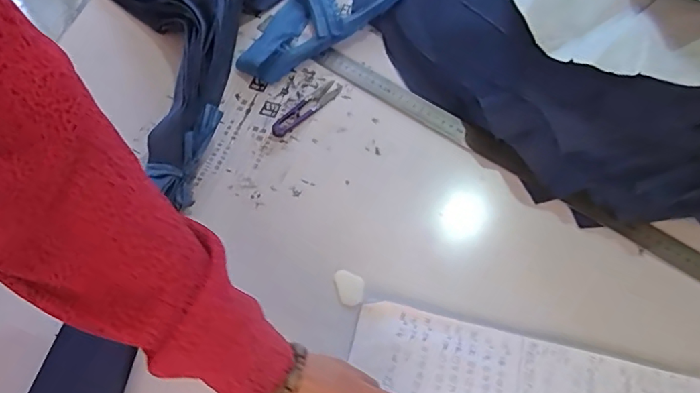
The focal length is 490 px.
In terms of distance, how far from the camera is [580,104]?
1.582 feet

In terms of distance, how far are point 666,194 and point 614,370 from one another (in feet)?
0.580

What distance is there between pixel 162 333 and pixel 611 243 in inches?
17.24

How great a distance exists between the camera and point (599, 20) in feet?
1.654

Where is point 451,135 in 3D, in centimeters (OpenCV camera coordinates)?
(11.5, -7.0, 56.9)

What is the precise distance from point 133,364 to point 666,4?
598 mm

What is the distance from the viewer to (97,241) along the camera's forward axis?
0.298 metres

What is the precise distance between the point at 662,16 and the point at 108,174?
1.692ft

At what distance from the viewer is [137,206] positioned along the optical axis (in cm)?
30.2

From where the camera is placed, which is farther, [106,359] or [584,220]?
[584,220]

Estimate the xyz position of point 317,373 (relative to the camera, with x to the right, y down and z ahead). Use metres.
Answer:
(-0.024, 0.131, 0.358)

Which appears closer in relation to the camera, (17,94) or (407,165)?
(17,94)

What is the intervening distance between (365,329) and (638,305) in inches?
10.60

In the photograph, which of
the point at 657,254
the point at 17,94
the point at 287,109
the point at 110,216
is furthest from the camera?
the point at 287,109

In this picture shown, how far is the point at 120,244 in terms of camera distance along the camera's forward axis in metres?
0.295

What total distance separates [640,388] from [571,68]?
11.57 inches

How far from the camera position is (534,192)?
0.537 meters

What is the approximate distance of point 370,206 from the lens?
53.1 centimetres

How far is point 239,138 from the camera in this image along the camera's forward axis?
0.567m

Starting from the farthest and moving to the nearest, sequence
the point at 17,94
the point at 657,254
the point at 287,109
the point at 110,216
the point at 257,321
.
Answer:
the point at 287,109 → the point at 657,254 → the point at 257,321 → the point at 110,216 → the point at 17,94

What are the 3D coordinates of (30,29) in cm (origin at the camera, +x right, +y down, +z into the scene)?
(-15.9, -8.3, 23.8)

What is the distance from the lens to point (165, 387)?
16.52 inches

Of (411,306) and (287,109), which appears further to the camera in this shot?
(287,109)
